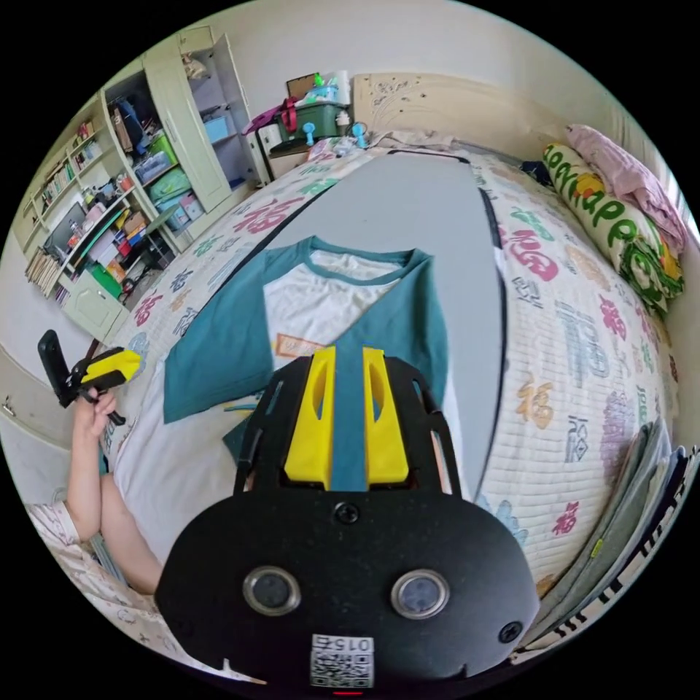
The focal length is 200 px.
### closest to cam between the surface at <361, 305> and the surface at <467, 380>? Answer in a sentence.
Between the surface at <361, 305> and the surface at <467, 380>, the lens is nearest to the surface at <467, 380>.

### What depth does the camera see the surface at <302, 191> at? Answer in a sentence.
The z-distance from the camera to the surface at <302, 191> is 744 mm.

### In this picture, how far from the camera is the grey board at <423, 204>? Answer in a sentence.
Seen from the camera, the grey board at <423, 204> lies at a depth of 525 mm.

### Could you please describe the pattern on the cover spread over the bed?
It has colourful Chinese characters and other motifs scattered over a pale background.

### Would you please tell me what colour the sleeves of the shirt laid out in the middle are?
Teal green

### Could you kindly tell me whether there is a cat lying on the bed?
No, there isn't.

### i need the depth for the spot at <321, 298>
Answer in a sentence.
The spot at <321, 298> appears at a camera distance of 381 mm.

